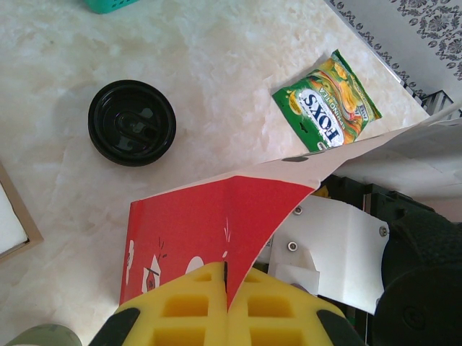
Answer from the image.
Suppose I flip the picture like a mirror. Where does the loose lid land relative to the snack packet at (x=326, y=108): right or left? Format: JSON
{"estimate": "right"}
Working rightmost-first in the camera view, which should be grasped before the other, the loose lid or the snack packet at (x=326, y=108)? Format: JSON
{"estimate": "the snack packet"}
